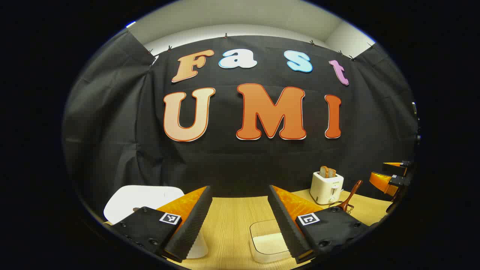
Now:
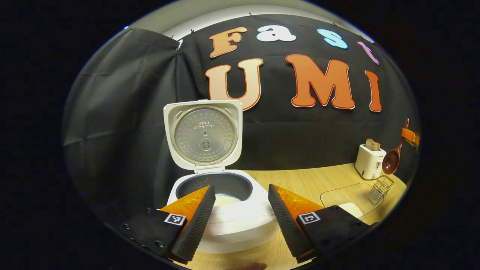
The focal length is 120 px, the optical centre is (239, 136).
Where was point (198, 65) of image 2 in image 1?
[161, 87]
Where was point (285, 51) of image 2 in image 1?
[240, 80]
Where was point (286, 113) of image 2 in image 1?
[231, 145]
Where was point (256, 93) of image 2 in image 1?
[203, 125]
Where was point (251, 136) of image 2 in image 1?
[196, 165]
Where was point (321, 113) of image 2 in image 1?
[267, 145]
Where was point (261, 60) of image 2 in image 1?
[213, 90]
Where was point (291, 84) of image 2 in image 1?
[238, 115]
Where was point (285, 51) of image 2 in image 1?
[240, 79]
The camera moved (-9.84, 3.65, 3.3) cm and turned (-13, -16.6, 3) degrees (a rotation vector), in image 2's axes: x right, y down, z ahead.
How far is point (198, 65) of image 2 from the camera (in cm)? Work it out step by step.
In image 1: (161, 87)
Lens distortion: too large to triangulate
Depth by eye ≈ 63.5 cm
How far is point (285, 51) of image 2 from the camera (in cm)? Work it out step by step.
In image 1: (240, 79)
Lens distortion: too large to triangulate
Depth by eye ≈ 42.1 cm
